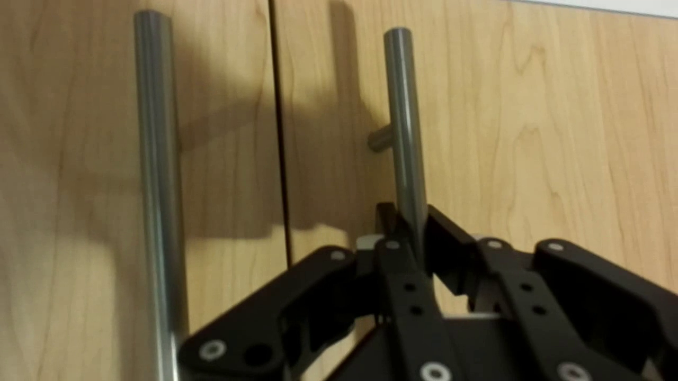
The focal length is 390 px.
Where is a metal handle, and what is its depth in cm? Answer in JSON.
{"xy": [161, 176], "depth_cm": 12.6}
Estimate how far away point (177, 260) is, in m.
0.127
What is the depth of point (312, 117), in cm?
17.7
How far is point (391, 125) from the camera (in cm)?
15.8
